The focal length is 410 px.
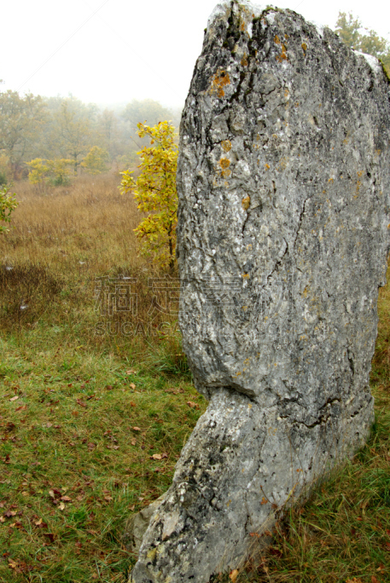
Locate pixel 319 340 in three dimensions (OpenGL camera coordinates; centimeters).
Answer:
(75, -30, -246)

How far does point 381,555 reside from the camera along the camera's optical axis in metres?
2.02

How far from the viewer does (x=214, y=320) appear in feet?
6.70

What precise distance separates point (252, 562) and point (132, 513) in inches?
34.6

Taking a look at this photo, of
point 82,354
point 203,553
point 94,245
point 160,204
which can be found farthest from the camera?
point 94,245

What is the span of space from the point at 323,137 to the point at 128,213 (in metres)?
8.78

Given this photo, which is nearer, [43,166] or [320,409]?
[320,409]

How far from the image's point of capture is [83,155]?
95.4 feet

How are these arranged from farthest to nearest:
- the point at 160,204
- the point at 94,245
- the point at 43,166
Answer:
the point at 43,166 → the point at 94,245 → the point at 160,204

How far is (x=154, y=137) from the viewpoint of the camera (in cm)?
581

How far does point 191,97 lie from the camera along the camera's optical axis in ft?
6.45

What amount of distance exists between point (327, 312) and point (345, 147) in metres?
0.99

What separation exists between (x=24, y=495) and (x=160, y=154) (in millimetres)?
4393

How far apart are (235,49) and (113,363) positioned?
3.43 m

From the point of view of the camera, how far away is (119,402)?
381cm

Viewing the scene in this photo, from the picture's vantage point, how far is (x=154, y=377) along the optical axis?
438cm

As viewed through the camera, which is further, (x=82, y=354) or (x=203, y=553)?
(x=82, y=354)

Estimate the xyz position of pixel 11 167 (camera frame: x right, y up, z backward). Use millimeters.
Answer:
(-11413, 7698, -25899)

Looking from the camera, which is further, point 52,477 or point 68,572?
point 52,477

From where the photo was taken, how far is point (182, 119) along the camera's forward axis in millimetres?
1981

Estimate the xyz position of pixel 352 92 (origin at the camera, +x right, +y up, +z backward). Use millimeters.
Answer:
(957, 1205, -2547)

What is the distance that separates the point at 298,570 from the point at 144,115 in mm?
41945

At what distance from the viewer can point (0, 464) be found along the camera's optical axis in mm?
3027
